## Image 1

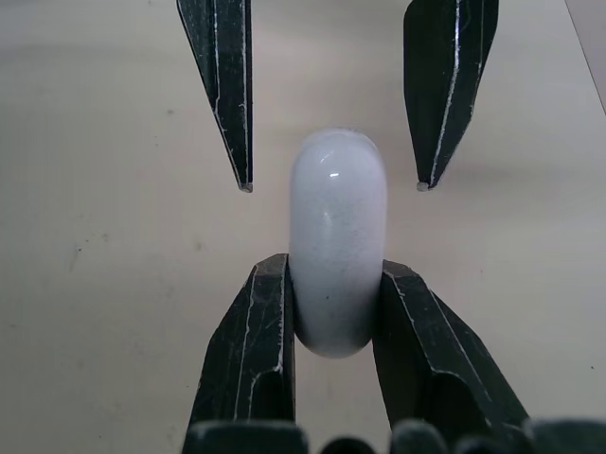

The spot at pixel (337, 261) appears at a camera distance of 75 mm.
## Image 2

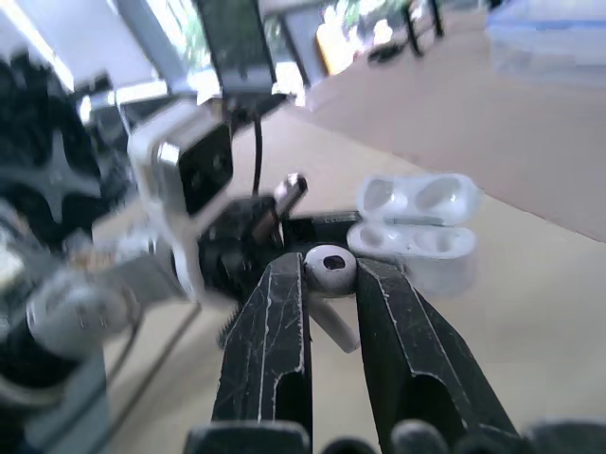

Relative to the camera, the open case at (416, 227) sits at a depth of 146 mm.
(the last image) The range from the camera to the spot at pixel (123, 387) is 325 mm.
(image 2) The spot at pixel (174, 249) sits 208 mm from the camera.
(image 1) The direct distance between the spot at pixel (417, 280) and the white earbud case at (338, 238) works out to 19 mm.
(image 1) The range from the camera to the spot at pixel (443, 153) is 88 mm.
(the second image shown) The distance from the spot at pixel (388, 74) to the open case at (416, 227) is 523 mm.
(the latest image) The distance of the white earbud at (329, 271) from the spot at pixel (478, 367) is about 43 mm.
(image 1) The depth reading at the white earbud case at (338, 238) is 75 mm.
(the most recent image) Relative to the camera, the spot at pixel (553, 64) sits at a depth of 376 mm.
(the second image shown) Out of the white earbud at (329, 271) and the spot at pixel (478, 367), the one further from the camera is the white earbud at (329, 271).
